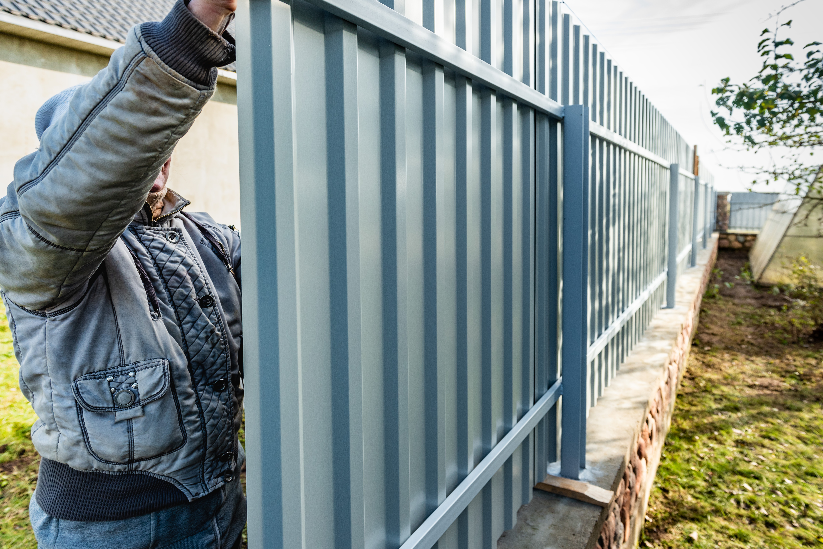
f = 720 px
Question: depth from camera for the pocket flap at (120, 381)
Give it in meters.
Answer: Roughly 1.109 m from the viewpoint.

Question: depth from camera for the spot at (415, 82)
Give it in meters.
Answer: Roughly 1.219 m from the viewpoint.

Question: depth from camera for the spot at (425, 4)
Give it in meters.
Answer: Roughly 1.236 m from the viewpoint.

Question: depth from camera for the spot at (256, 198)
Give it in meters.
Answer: Roughly 0.943 m from the viewpoint.

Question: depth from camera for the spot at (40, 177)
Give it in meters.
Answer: Roughly 0.942 m from the viewpoint.

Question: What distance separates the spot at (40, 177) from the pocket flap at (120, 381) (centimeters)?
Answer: About 33.9 cm.

